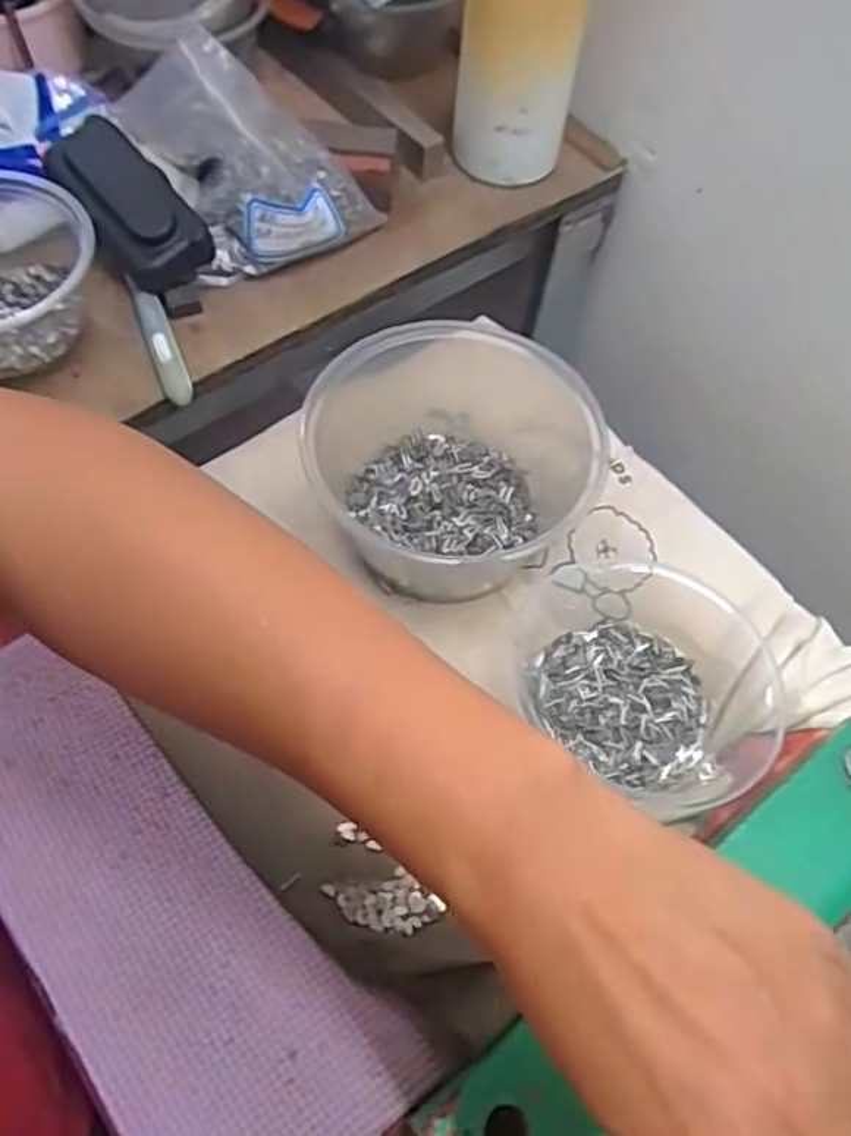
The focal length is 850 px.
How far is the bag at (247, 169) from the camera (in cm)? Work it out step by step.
Edges: (172, 44), (356, 239)
Actual size ≈ 15.1 cm
Size in the image = √((356 - 172)² + (239 - 44)²) = 268 px
Distance = focal length · actual size / size in the image = 850 · 15.1 / 268 = 47.9 cm
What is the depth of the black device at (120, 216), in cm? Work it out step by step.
Edges: (68, 135), (191, 282)
Actual size ≈ 10.6 cm
Size in the image = √((191 - 68)² + (282 - 135)²) = 192 px
Distance = focal length · actual size / size in the image = 850 · 10.6 / 192 = 46.9 cm
